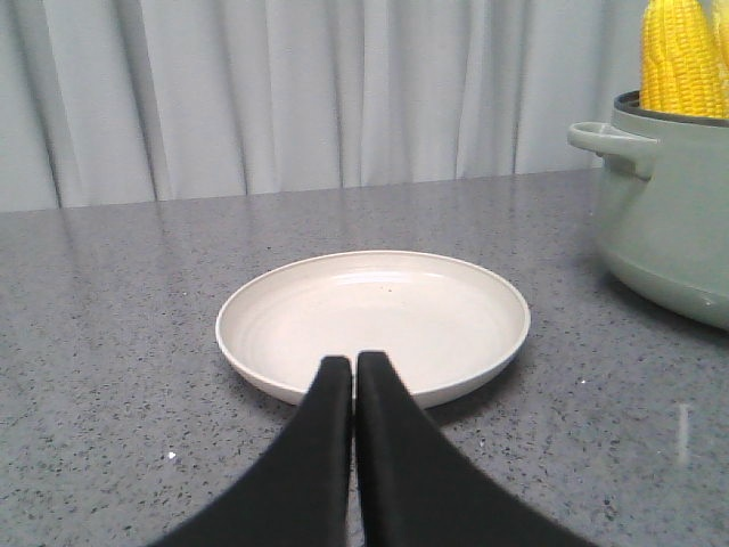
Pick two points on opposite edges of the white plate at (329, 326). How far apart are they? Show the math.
Real span ≈ 18.7 cm
Opposite edges: (217, 324), (526, 332)
Apparent span = √((526 − 217)² + (332 − 324)²) = 309 px
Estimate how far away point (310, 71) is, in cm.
72.3
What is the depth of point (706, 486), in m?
0.248
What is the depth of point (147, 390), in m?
0.343
